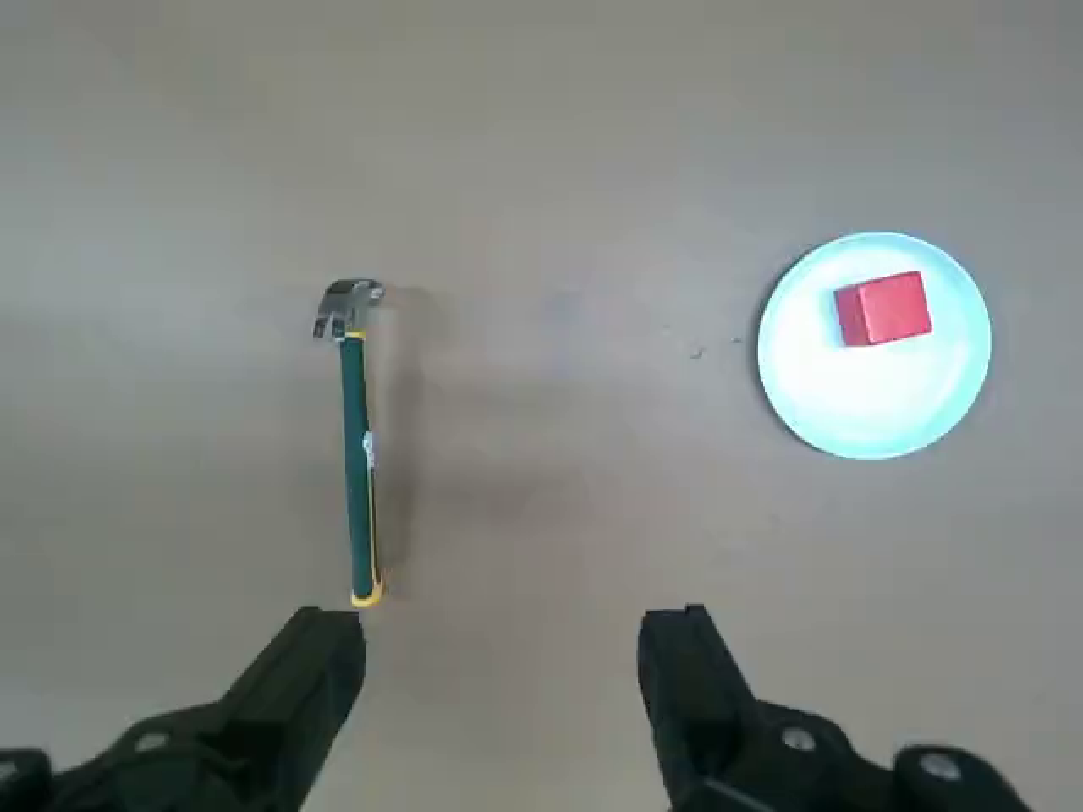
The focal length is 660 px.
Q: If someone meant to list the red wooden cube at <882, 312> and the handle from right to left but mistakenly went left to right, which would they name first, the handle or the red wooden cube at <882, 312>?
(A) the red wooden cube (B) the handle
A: B
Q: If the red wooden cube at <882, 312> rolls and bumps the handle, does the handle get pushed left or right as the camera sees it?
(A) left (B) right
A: A
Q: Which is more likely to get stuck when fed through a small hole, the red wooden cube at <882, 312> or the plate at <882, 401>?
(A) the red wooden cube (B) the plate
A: B
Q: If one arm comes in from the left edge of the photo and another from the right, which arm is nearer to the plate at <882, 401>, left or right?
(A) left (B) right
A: B
